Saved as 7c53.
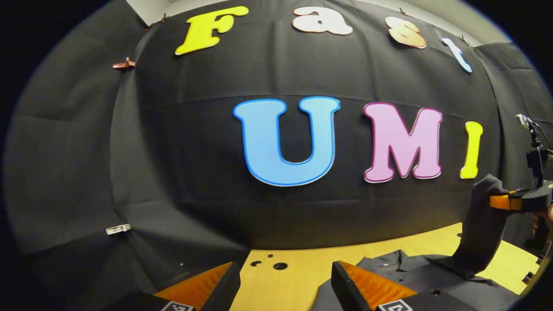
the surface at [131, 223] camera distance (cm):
49
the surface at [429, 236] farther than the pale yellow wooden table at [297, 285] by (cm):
13
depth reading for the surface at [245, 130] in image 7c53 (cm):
59
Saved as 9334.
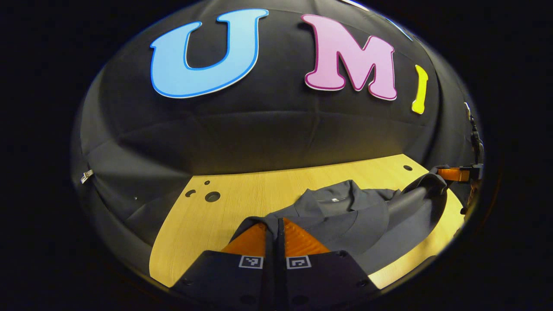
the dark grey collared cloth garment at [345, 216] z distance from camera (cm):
29
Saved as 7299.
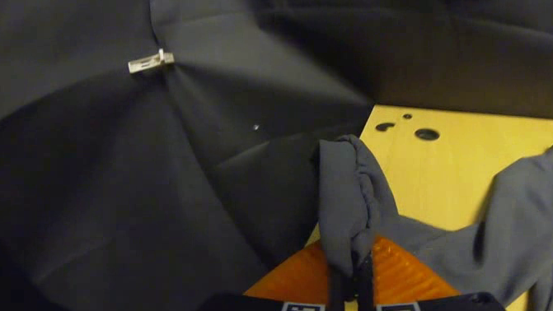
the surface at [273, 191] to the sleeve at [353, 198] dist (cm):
57
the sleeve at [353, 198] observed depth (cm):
13
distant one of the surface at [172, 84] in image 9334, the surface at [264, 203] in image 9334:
surface at [264, 203] in image 9334
